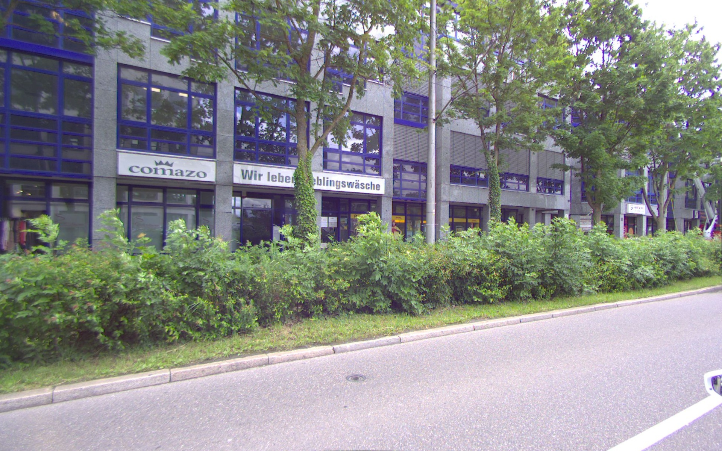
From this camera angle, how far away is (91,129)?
39.3 feet

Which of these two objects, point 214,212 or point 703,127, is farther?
point 703,127

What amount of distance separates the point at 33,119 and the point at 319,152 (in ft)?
31.3

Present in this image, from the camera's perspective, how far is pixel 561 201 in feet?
83.5

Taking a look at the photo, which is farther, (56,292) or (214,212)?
(214,212)

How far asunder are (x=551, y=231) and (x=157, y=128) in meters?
12.9

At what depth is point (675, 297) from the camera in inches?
369

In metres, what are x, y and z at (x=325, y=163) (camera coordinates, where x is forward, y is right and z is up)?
(16.42, -1.68, 2.77)

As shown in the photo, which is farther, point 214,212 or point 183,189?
point 183,189

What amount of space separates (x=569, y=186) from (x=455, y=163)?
16.4 metres

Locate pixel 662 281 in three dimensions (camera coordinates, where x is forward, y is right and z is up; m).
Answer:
(11.27, 9.09, -1.55)

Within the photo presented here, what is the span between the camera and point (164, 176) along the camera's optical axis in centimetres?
1307

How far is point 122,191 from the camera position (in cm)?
1496

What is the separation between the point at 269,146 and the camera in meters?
15.1

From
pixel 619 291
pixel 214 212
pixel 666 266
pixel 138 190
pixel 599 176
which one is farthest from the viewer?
pixel 599 176

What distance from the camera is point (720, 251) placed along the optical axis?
1351 centimetres

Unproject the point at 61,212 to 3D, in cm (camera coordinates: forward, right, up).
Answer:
(1375, -1121, 56)

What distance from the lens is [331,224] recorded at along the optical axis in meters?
19.3

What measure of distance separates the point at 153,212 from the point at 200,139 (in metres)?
4.00

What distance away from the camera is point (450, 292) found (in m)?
7.54

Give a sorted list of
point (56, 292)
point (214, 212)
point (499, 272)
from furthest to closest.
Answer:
1. point (214, 212)
2. point (499, 272)
3. point (56, 292)

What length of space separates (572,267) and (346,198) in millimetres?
12688

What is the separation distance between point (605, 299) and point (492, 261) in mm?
3012
